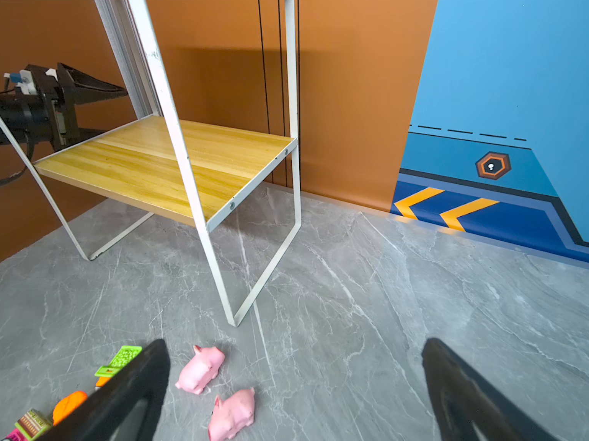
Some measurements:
From the viewpoint of this photo, the pink pig located at (198, 373) is 0.26 m away.
Measured across, the pink pig located at (198, 373) comes to 0.03 m.
